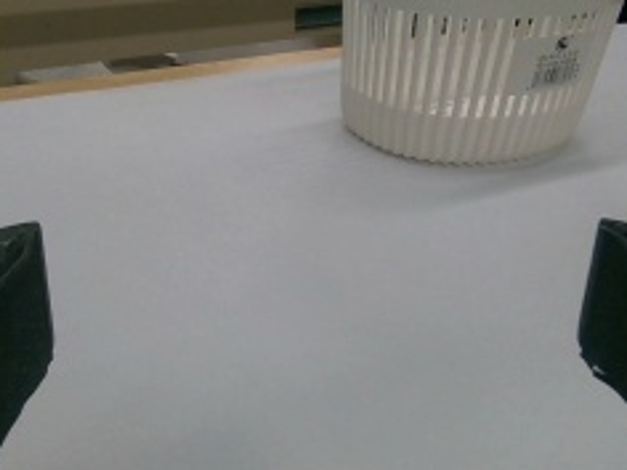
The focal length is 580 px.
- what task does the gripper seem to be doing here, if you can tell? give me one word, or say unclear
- unclear
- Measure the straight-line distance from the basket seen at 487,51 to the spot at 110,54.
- about 130.1cm
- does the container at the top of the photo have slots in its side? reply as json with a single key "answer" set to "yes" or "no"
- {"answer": "yes"}
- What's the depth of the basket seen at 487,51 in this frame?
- about 28.8cm
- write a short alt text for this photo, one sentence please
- a pale slotted plastic basket sits on a light tabletop, with two dark gripper fingers at the sides of the view.
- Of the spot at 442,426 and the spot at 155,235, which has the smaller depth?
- the spot at 442,426
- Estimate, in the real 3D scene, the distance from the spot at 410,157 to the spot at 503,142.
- about 5.0cm
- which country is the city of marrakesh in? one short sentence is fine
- marrakesh is in morocco.
